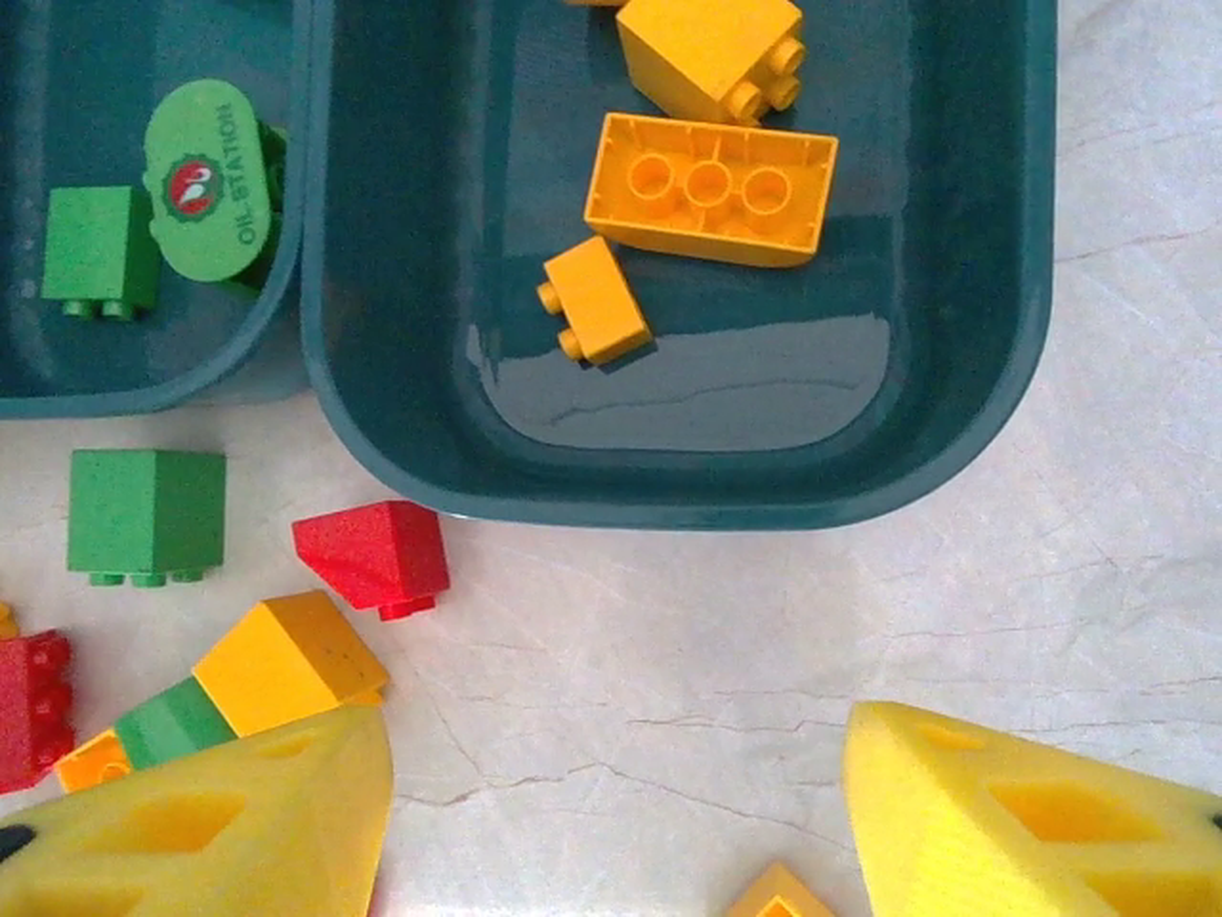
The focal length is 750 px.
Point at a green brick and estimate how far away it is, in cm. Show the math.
Location: (96, 251)
Edge pixels: (99, 303), (105, 185)
Apparent size = √((105 − 99)² + (303 − 185)²) = 118 px
Real size ≈ 4.0 cm
Depth = focal length × real size / apparent size = 750 × 4.0 / 118 = 25.4 cm
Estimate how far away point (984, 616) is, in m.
0.205
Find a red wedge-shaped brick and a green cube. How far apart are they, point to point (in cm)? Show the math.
Red wedge-shaped brick: pixel (373, 554), depth ≈ 21.0 cm
Green cube: pixel (144, 512), depth ≈ 22.7 cm
Difference across the image ≈ 7.6 cm
Depth difference = 22.7 − 21.0 = 1.7 cm
Total distance = √(difference across the image² + depth difference²) = √(7.6² + 1.7²) = 7.8 cm
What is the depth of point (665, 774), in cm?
22.1
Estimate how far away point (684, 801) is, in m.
0.219
